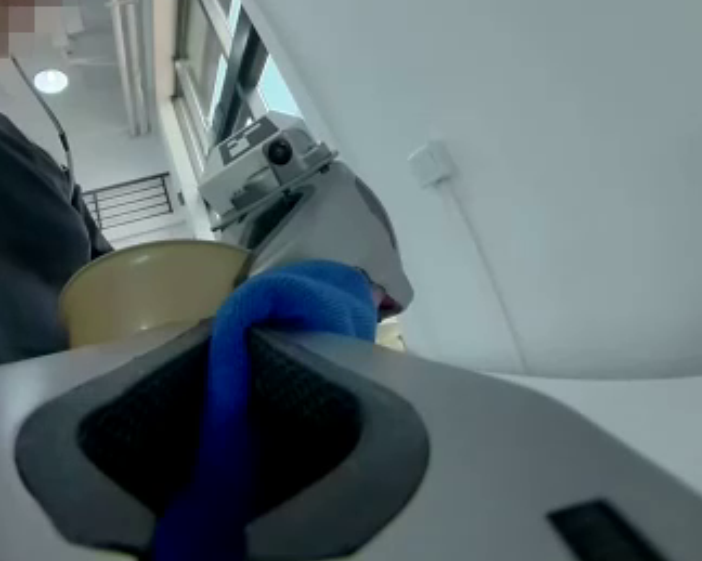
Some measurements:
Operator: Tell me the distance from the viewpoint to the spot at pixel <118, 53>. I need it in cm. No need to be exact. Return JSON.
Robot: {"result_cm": 282}
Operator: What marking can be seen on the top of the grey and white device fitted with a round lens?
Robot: It bears a black-and-white square pattern resembling a printed marker.
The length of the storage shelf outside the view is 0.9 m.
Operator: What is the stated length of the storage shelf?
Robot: 0.9 m
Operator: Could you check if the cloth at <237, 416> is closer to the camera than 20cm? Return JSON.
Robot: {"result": true}
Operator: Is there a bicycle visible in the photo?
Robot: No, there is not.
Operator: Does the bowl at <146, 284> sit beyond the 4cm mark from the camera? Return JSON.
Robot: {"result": true}
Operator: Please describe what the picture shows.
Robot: The picture shows a blue cloth held at a dark gripper opening in the foreground, with a yellowish bowl, a grey and white device with a lens, a person in dark clothing and a white wall beyond.
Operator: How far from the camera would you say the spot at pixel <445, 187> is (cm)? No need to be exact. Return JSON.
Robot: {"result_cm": 77}
